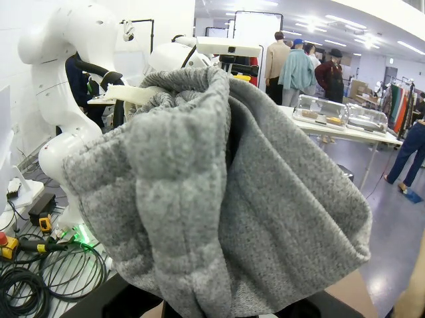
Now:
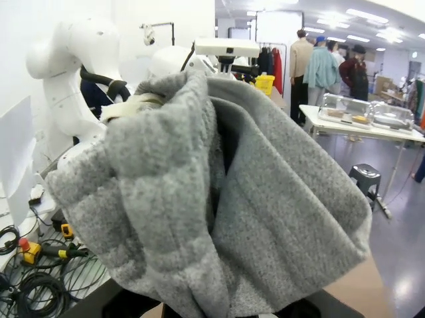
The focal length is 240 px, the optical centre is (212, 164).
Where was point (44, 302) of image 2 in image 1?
[23, 298]
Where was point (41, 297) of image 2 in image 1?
[20, 293]
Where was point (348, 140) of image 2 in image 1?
[321, 141]
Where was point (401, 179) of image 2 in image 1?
[373, 180]
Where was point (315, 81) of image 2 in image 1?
[290, 82]
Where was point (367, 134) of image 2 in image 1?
[341, 136]
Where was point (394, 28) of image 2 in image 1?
[372, 34]
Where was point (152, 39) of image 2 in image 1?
[131, 35]
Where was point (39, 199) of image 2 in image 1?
[16, 193]
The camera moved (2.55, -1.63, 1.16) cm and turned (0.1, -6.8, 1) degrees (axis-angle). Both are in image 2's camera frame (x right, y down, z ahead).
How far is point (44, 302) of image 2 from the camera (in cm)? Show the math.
Same point in image 1: (23, 298)
Lens distortion: too large to triangulate
Depth by eye ~ 52.6 cm
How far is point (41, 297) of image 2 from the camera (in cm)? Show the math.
Same point in image 1: (20, 293)
Lens distortion: too large to triangulate
Depth by eye ~ 54.1 cm
